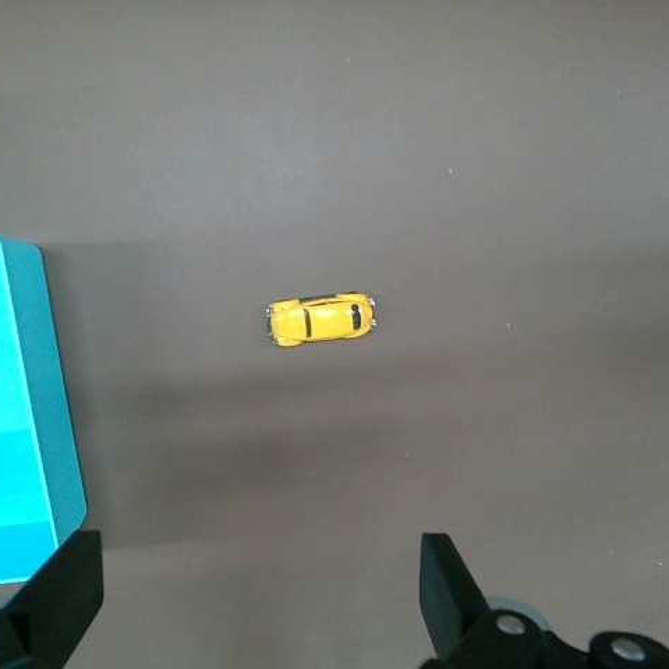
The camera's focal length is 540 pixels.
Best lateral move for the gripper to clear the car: left.
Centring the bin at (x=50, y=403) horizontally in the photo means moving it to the right.
